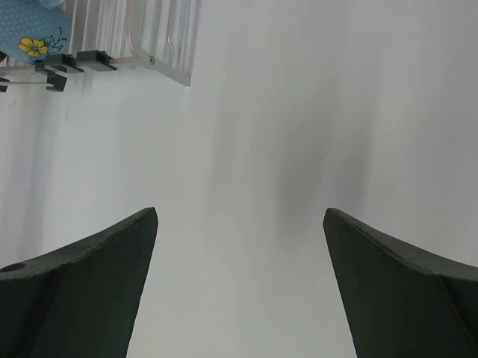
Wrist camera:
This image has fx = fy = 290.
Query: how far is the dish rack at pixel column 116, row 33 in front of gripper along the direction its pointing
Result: 32.2 centimeters
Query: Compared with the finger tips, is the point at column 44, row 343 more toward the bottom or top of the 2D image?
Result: bottom
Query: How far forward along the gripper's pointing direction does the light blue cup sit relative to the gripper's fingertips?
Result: 27.8 centimeters
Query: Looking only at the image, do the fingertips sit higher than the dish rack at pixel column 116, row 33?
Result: no
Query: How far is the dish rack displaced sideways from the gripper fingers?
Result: left: 16.9 centimeters
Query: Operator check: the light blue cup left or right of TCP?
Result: left
